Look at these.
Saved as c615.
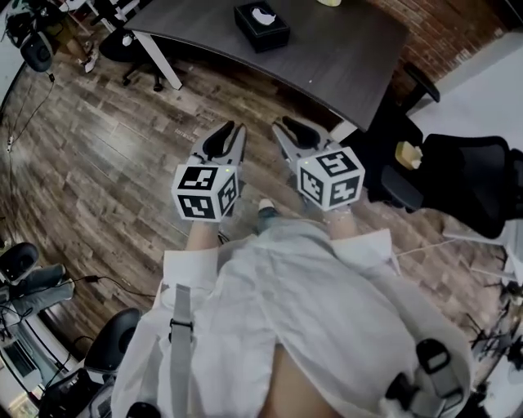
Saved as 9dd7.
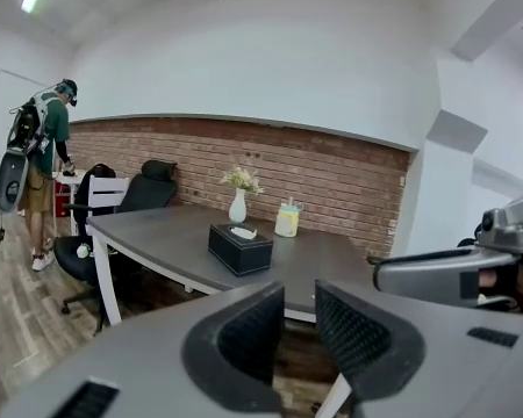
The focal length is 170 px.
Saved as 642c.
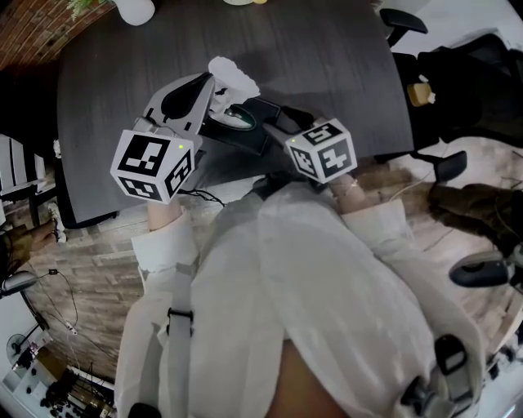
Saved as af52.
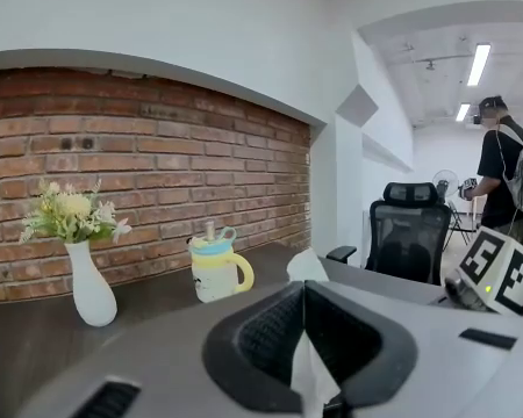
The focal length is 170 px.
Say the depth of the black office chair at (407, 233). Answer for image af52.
85.5 centimeters
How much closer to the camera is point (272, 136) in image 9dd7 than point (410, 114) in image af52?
188.5 centimeters
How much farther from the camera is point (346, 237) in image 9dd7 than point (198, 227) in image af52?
38.1 centimeters
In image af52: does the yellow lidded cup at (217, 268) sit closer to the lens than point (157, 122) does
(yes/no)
Yes
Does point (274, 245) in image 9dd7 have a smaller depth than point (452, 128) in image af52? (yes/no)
Yes
